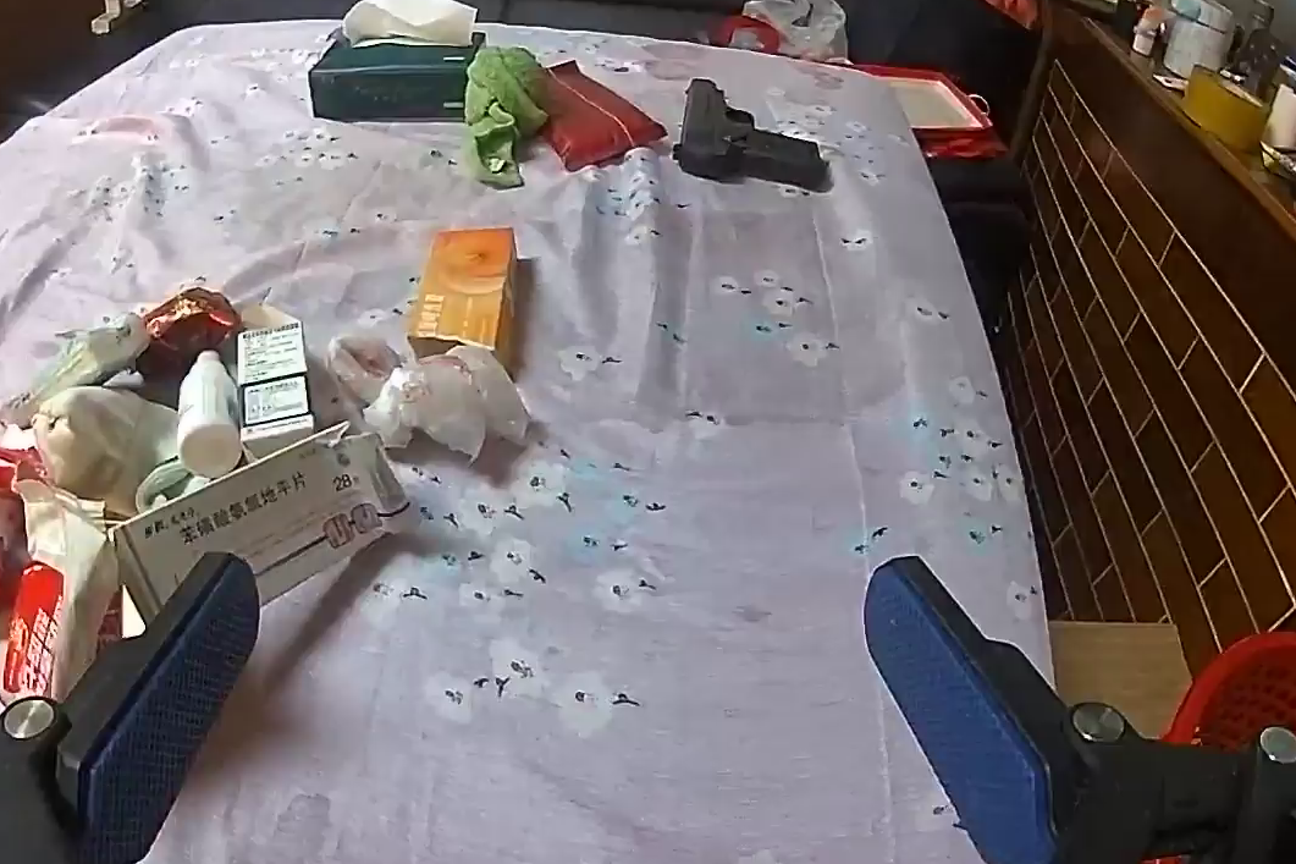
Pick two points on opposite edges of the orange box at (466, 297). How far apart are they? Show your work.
Physical span ≈ 5.1 cm
Edge pixels: (416, 295), (511, 299)
Span in the image = √((511 - 416)² + (299 - 295)²) = 95 px
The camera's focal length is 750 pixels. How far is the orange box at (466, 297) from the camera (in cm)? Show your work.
Depth = focal length × physical span / span in the image = 750 × 5.1 / 95 = 40.3 cm
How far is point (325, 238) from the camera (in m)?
0.464
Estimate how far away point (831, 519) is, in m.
0.314
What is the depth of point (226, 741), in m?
0.232
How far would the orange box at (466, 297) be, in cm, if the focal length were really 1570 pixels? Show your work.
Depth = focal length × physical span / span in the image = 1570 × 5.1 / 95 = 84.3 cm
